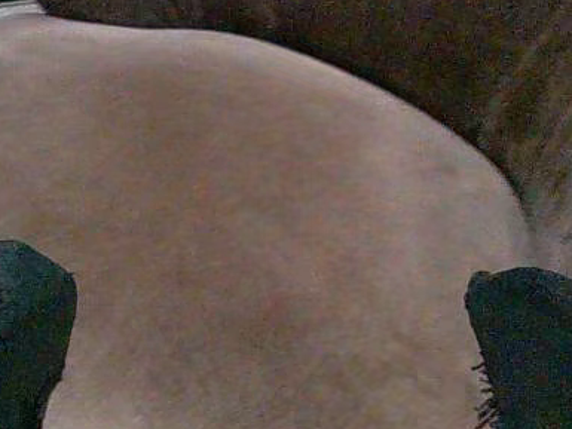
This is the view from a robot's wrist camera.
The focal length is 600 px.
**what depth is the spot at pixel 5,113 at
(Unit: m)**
0.463 metres

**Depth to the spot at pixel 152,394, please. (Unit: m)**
0.311 metres

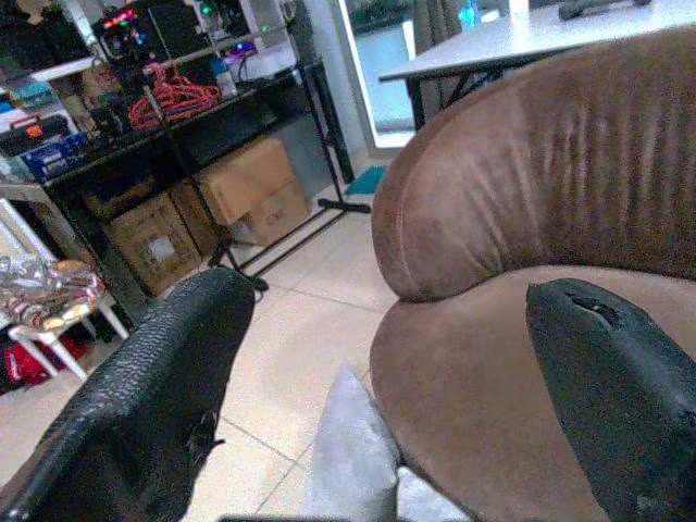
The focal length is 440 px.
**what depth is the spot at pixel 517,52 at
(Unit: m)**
0.964 metres

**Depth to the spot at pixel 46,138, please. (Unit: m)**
1.777 metres

